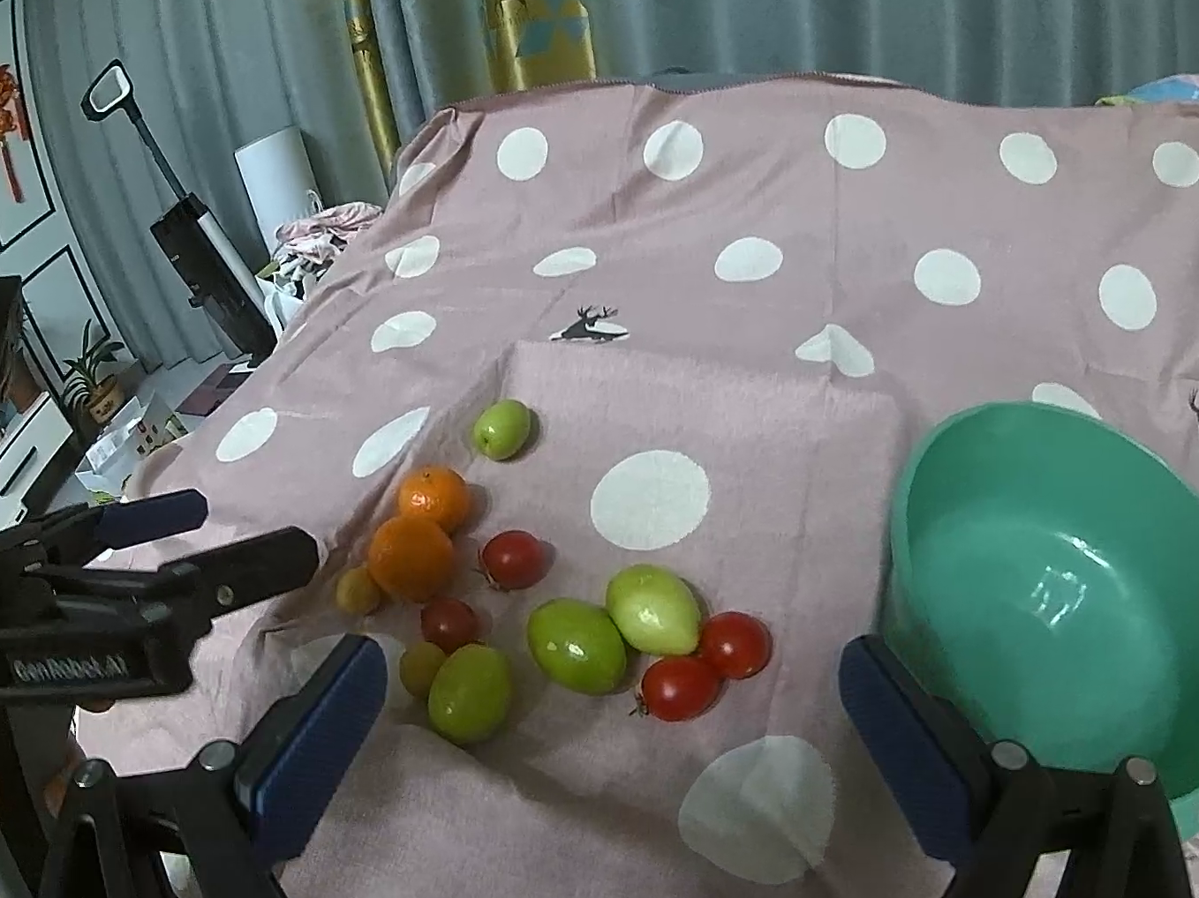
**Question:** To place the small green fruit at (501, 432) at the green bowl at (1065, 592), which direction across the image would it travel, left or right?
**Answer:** Right.

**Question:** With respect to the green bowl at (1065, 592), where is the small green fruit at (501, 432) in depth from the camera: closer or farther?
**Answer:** Farther.

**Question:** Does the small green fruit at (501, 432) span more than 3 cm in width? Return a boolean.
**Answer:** True

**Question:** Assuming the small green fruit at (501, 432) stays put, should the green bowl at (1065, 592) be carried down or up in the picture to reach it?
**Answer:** Up.

